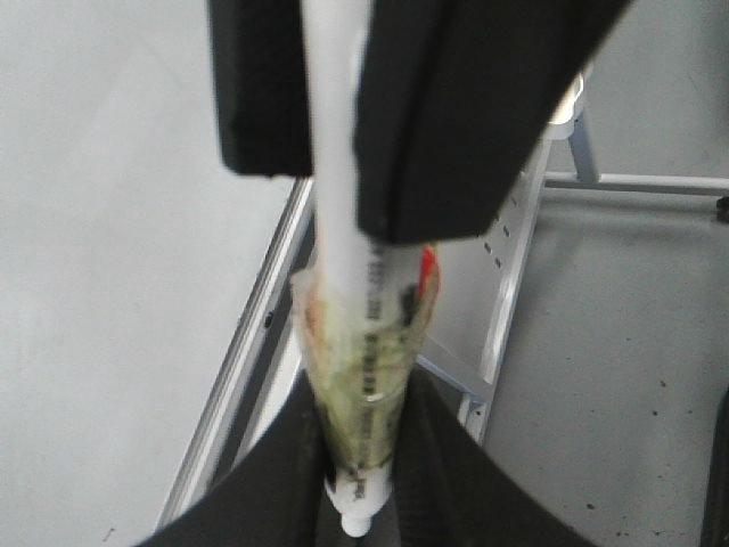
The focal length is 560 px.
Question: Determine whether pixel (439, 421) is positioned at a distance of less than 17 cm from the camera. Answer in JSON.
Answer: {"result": true}

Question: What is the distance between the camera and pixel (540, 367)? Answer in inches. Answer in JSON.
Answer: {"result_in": 39.8}

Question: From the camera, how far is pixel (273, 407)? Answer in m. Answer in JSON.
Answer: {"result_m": 0.309}

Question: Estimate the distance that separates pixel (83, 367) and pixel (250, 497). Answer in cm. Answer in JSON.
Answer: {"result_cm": 16.9}

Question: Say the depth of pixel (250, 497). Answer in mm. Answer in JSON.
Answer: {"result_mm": 69}

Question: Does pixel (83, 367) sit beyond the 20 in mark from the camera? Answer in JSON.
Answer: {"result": false}

